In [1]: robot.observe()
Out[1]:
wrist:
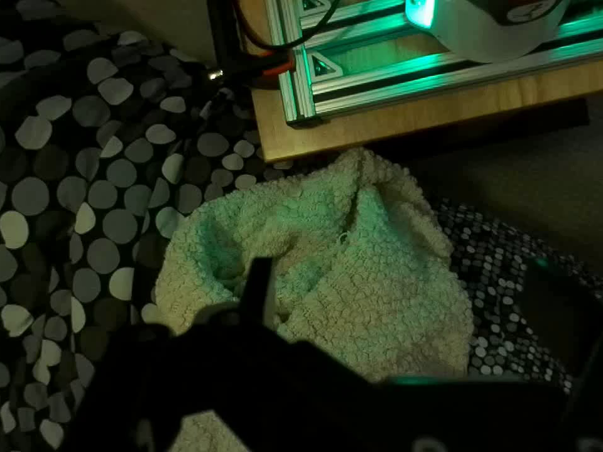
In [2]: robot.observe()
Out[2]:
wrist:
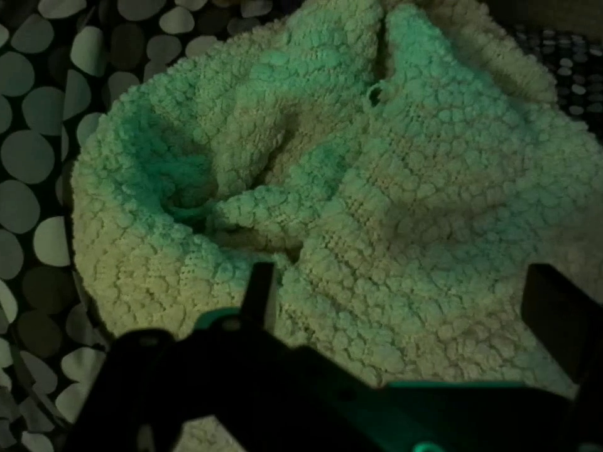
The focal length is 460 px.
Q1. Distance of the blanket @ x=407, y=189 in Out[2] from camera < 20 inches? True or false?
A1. True

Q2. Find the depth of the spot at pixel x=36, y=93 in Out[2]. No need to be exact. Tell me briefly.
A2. The spot at pixel x=36, y=93 in Out[2] sits about 17 inches away.

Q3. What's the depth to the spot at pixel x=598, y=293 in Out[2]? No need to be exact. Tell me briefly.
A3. Roughly 11 inches.

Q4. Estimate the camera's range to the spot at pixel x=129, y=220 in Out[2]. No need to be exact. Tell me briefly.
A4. Around 10 inches.

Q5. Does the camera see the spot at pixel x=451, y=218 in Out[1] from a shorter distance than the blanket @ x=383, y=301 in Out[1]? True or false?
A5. False

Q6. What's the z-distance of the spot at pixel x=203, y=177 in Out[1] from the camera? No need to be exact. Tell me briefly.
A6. It's roughly 26 inches from the lens.

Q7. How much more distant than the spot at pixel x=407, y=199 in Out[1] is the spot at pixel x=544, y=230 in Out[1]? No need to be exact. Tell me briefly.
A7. Just about 21 inches.

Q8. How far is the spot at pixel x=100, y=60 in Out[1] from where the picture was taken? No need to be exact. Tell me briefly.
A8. Its depth is about 31 inches.

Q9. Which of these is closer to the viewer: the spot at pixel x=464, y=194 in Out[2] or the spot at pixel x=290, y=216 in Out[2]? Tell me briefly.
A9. The spot at pixel x=464, y=194 in Out[2] is the nearer one.

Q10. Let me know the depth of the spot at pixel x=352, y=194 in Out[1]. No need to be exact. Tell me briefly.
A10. Looks like 24 inches.

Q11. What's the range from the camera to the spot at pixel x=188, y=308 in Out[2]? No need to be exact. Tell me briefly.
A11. It's roughly 10 inches from the lens.

